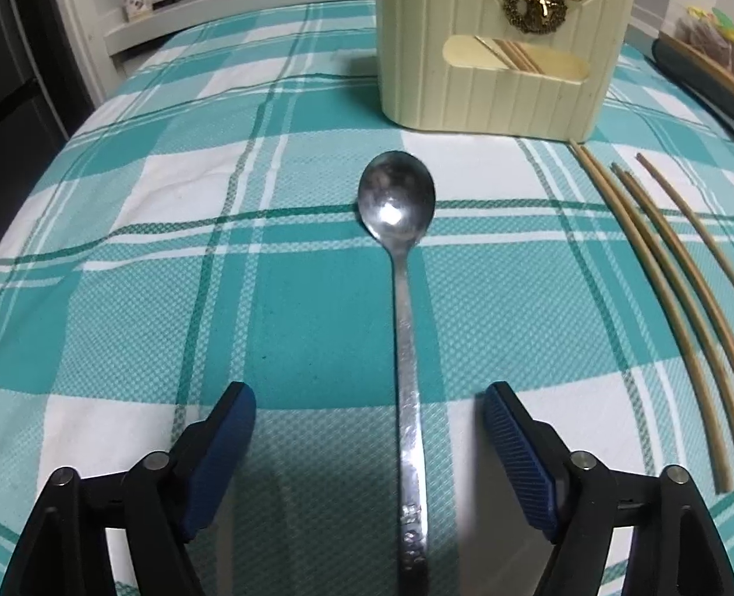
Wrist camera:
- range to the point at (268, 82): 265 millimeters.
- range to the point at (175, 192): 185 millimeters.
- range to the point at (311, 492): 103 millimeters.
- range to the point at (441, 201): 173 millimeters.
- range to the point at (310, 546): 93 millimeters.
- range to the point at (379, 243): 158 millimeters.
